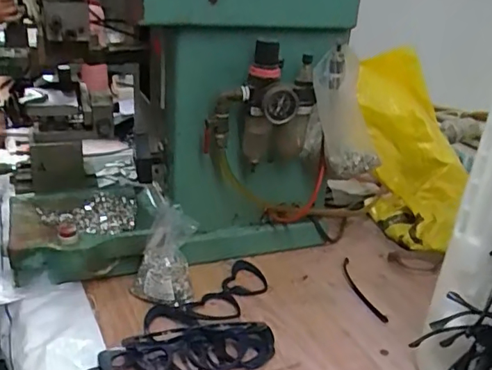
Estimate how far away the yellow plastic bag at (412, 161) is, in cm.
82.1
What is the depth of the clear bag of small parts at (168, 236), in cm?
62.7
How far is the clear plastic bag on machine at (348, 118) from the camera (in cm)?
63.9
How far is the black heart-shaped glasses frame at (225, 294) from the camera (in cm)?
62.4
